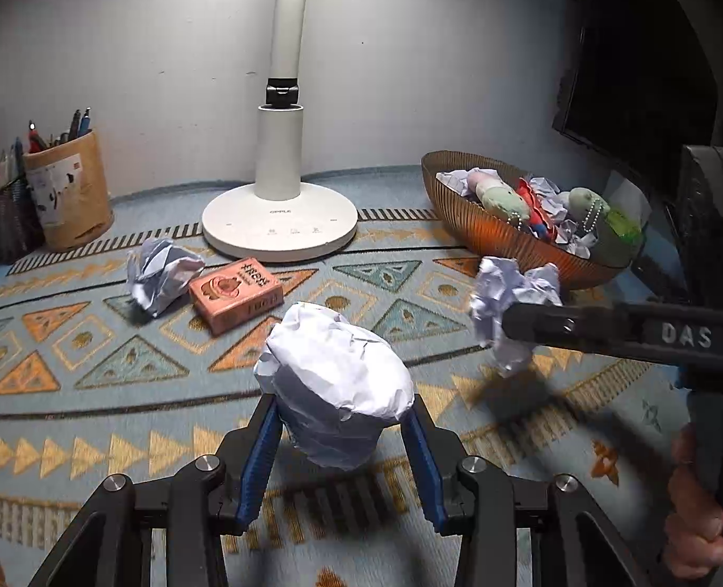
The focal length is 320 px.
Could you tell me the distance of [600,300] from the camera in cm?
31.7

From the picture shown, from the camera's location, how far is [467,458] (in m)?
0.074

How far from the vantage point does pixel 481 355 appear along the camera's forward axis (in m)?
0.223

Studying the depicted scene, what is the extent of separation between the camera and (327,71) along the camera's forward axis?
32.2 centimetres

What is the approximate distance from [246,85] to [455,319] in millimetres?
337

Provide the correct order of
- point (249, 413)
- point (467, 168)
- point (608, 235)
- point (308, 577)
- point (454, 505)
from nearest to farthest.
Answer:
point (454, 505) → point (308, 577) → point (249, 413) → point (608, 235) → point (467, 168)

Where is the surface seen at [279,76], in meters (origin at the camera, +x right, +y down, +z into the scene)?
(-0.073, -0.212, 0.253)

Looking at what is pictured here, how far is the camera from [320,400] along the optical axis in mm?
88

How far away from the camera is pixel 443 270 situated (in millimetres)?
302

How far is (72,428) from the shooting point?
0.121 meters

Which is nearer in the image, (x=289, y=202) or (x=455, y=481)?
(x=455, y=481)

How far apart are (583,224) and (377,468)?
333 millimetres

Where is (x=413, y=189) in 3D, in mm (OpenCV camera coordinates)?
(74, -148, 439)

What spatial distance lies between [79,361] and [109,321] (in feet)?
0.138

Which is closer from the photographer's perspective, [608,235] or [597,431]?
[597,431]

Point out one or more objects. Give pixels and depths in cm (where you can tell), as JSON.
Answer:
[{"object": "white crumpled paper ball", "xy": [337, 389], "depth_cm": 8.9}, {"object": "patterned mat", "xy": [106, 389], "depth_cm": 14.9}, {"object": "pen holder", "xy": [69, 194]}, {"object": "pink box", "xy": [236, 294], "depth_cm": 20.4}]

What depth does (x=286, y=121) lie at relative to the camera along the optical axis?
0.906ft

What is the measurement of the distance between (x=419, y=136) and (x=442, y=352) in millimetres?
333
